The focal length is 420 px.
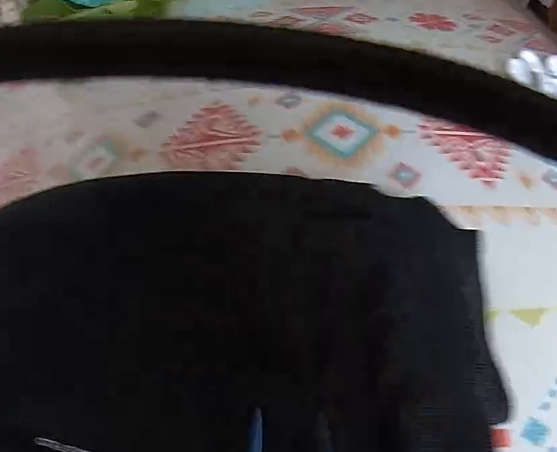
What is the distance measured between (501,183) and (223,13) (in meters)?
0.38

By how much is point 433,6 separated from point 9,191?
0.51 meters

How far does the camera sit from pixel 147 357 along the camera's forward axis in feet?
0.56

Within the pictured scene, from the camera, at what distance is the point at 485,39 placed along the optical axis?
1.289 ft

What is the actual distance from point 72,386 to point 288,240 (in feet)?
0.41

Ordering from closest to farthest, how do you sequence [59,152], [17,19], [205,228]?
1. [205,228]
2. [59,152]
3. [17,19]

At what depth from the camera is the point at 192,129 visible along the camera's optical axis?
316 millimetres

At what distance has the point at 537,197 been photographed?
0.25m

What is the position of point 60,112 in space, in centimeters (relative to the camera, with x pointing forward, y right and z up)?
(37.3, -21.8, 12.5)

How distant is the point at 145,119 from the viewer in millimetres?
335

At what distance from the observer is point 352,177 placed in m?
0.27

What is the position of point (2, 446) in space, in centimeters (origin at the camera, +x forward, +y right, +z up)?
(15.1, -13.9, -10.1)

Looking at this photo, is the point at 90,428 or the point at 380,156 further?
the point at 380,156

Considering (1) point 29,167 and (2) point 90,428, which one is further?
(1) point 29,167

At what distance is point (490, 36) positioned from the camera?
40.0 cm

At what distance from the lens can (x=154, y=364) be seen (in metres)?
0.17

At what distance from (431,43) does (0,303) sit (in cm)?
43.2

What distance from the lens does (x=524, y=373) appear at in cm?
17.6

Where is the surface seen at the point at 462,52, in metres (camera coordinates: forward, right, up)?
(0.372, 0.182, 0.185)

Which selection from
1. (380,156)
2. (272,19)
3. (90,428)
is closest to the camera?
(90,428)

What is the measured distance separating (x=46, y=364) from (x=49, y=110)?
31.0 centimetres

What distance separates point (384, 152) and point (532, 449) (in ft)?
0.68

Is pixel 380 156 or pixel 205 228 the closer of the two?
pixel 205 228
